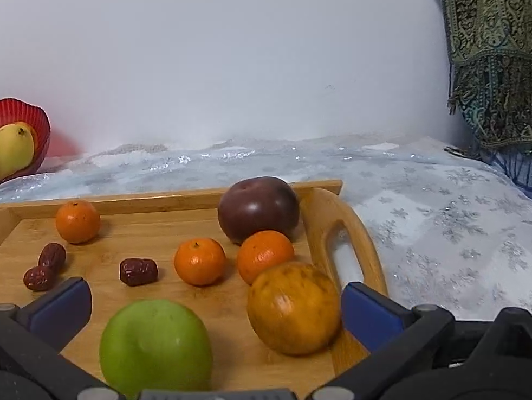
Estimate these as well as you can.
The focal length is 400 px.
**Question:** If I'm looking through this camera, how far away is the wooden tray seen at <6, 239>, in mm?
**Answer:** 378 millimetres.

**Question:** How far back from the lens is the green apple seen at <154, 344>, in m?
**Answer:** 0.17 metres.

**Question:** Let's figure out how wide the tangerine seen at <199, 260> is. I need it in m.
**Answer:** 0.04 metres.

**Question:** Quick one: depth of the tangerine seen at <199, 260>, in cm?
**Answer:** 28 centimetres.

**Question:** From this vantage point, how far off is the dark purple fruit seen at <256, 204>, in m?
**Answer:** 0.31 metres.

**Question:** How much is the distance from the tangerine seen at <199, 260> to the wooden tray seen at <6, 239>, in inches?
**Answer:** 9 inches.

